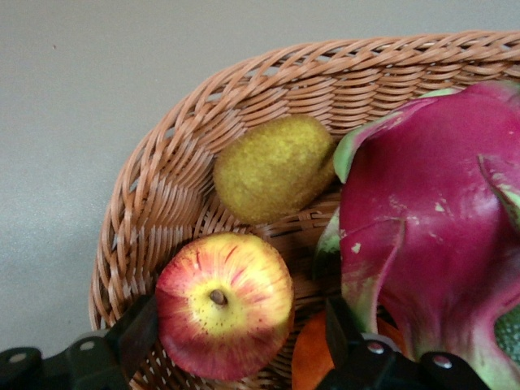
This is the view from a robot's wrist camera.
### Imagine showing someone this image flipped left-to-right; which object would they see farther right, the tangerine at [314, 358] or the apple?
the apple

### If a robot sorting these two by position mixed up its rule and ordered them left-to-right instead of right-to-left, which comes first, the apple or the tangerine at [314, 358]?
the apple

